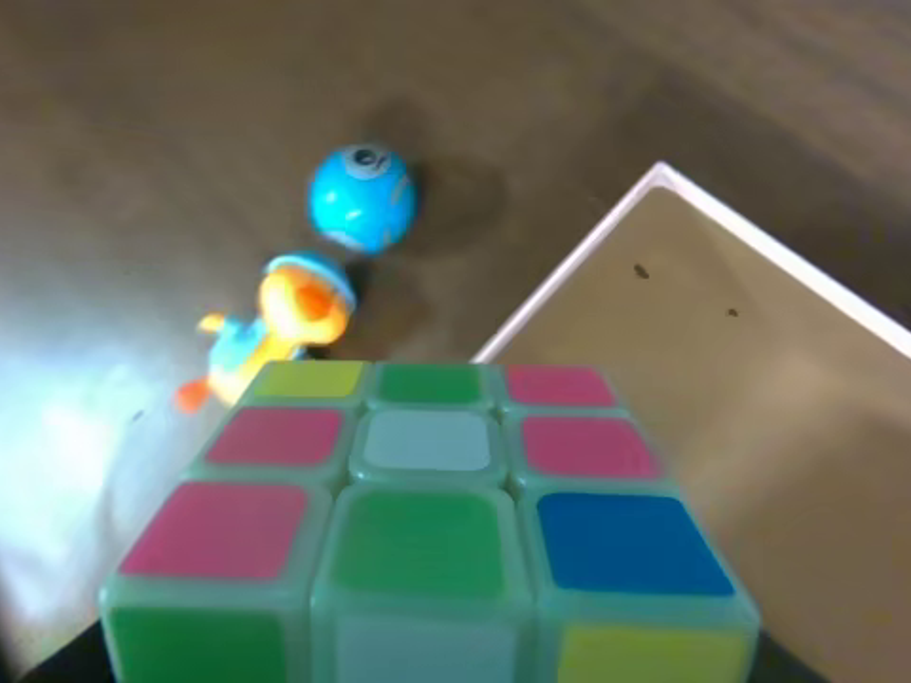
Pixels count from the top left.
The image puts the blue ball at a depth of 13.1 inches.
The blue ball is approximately 2.3 inches in width.
